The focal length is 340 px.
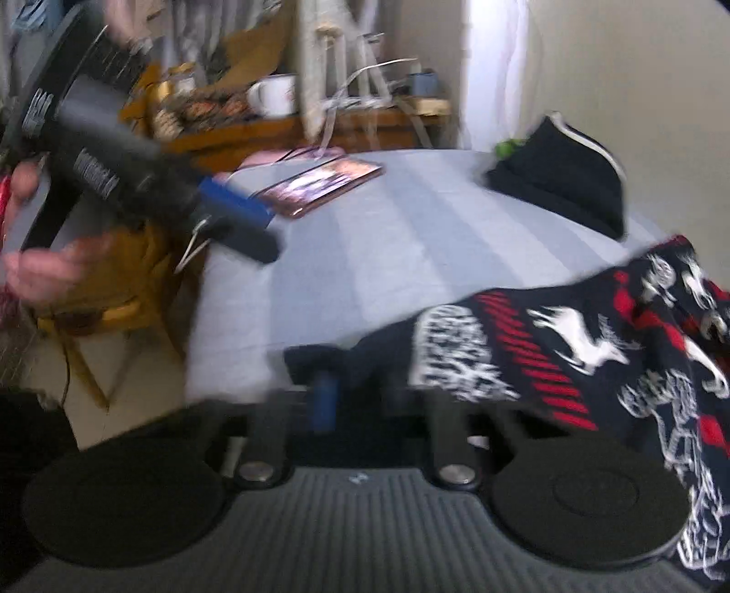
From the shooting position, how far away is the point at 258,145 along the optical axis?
0.582 m

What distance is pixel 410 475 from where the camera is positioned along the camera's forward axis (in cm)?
5.9

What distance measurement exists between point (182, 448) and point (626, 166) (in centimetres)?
56.3

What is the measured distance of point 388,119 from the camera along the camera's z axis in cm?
59.8

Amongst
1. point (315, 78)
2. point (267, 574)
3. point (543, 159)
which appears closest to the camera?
point (267, 574)

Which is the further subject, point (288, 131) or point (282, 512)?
point (288, 131)

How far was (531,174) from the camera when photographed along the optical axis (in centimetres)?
35.3

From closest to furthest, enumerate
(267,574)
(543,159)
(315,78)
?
1. (267,574)
2. (543,159)
3. (315,78)

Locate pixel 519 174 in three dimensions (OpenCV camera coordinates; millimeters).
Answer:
(182, -157, 355)

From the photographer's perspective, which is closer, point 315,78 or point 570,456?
point 570,456

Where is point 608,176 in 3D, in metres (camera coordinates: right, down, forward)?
(0.313, -0.167, 0.333)

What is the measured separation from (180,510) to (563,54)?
2.201 ft

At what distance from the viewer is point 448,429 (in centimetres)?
7.2

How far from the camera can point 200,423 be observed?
0.071 m

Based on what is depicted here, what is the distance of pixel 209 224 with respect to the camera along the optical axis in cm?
15.0

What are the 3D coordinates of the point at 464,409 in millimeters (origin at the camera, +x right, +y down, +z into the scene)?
(25, 27, 82)

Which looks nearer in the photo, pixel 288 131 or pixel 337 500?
pixel 337 500

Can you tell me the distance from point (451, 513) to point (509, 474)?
15 mm

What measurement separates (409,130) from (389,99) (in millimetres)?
82

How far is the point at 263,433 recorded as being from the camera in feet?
0.225

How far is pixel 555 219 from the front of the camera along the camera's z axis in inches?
12.45

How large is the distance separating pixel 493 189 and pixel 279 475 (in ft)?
1.256

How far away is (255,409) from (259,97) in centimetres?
63.6
